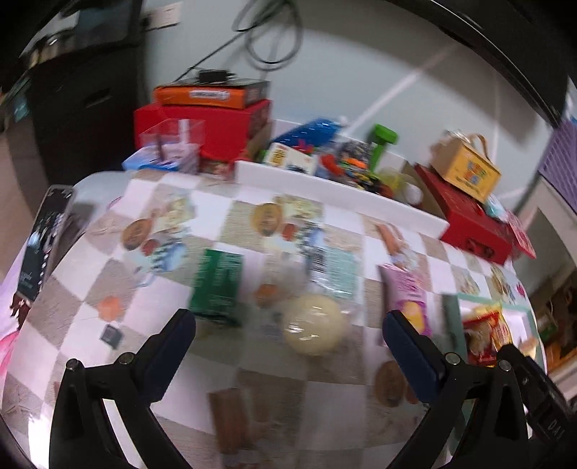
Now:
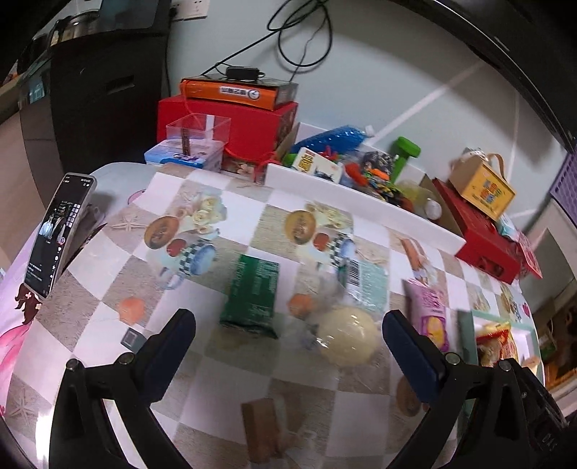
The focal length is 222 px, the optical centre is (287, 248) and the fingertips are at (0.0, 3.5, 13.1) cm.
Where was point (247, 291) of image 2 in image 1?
[210, 283]
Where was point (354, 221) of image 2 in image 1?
[325, 210]
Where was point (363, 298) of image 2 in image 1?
[330, 285]
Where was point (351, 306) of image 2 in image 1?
[316, 294]
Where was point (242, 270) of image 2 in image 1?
[207, 264]
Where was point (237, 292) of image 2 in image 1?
[202, 284]
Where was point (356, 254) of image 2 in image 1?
[325, 242]
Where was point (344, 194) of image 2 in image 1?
[315, 184]
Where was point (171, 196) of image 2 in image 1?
[145, 200]
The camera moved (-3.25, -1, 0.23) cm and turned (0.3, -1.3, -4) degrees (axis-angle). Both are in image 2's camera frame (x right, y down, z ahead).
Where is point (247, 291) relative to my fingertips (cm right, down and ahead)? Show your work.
Same point in image 1: (210, 283)
Lens distortion: too large to triangulate
Estimated depth: about 19.1 cm
Right of the camera = (x - centre x) * depth / focal length = (247 - 287) * 19.1 / 222 = -3.4 cm
Down from the camera = (y - centre y) * depth / focal length = (291 - 248) * 19.1 / 222 = 3.7 cm
Offset = (right, down, depth) - fingertips = (-3.4, 3.7, 19.1) - (0.0, 3.5, 13.1) = (-3.4, 0.2, 6.0) cm
Would the fingertips close on that exact spot? no
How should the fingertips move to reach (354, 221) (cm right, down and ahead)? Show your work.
Same point in image 1: (325, 210)
Lens distortion: too large to triangulate
Estimated depth: about 30.7 cm
Right of the camera: about 9.6 cm
Down from the camera: about -3.8 cm
Offset = (right, down, depth) - fingertips = (9.6, -3.8, 30.7) - (0.0, 3.5, 13.1) = (9.6, -7.3, 17.6) cm
Would the fingertips close on that exact spot? no
